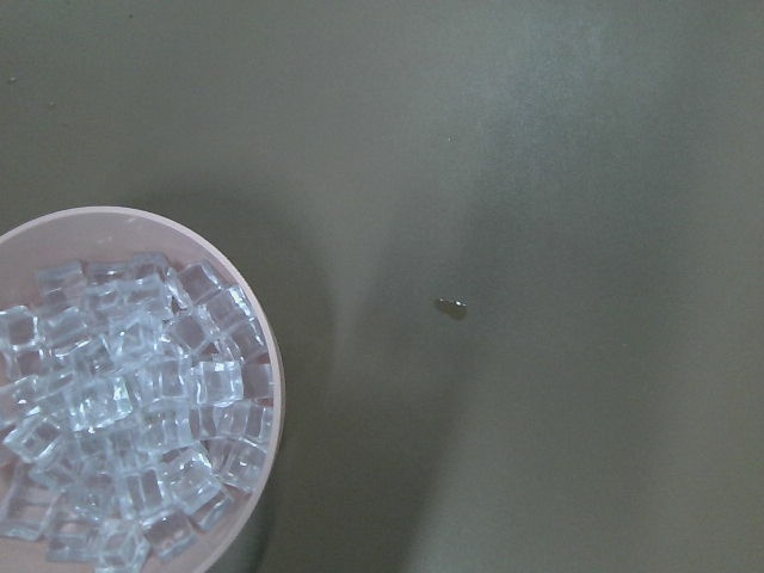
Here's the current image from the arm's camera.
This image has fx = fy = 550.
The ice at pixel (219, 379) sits 30.5 cm from the camera.
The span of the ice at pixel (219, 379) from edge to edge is 2.5 cm.
